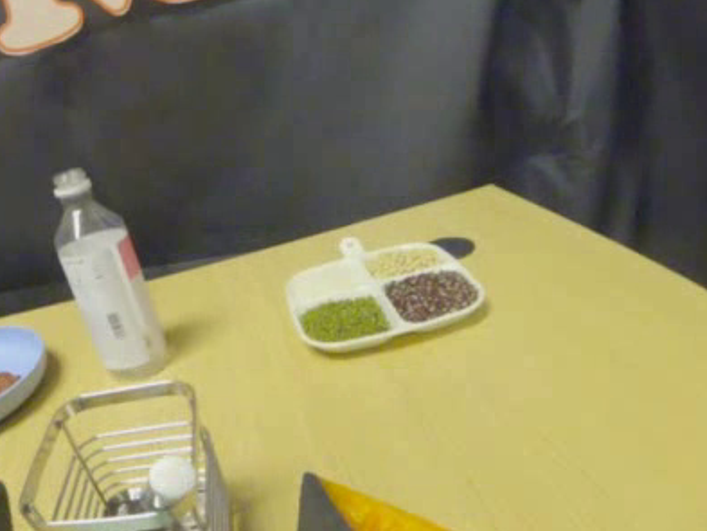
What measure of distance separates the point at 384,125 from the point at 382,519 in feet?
2.37

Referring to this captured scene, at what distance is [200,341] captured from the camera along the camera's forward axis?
514 mm

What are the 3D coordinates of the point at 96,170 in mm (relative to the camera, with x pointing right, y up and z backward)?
(-338, 150, -725)

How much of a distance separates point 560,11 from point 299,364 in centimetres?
72.5

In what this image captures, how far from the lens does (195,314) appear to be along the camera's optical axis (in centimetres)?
56.6

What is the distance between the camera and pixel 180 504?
234mm

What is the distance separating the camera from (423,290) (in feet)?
1.67

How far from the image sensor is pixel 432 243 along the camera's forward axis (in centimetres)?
62.3

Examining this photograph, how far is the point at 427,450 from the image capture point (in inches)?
13.53

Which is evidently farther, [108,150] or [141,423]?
[108,150]

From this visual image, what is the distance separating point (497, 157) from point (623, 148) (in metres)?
0.23

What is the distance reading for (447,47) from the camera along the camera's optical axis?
75.9 centimetres

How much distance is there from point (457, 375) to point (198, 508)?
22.9 centimetres

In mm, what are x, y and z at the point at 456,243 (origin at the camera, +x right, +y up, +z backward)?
(109, 25, -612)

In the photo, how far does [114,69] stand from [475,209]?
498 mm

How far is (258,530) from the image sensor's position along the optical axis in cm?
29.8

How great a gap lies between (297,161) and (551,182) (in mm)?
388

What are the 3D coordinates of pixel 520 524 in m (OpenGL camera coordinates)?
(0.099, -0.150, -0.276)

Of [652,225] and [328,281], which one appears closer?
[328,281]

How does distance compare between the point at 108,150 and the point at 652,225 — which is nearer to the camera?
the point at 108,150

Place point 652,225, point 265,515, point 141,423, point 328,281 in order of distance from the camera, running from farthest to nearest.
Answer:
point 652,225 > point 328,281 > point 141,423 > point 265,515

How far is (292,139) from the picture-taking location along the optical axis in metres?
0.77

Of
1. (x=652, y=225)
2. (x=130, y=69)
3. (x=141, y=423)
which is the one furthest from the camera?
(x=652, y=225)
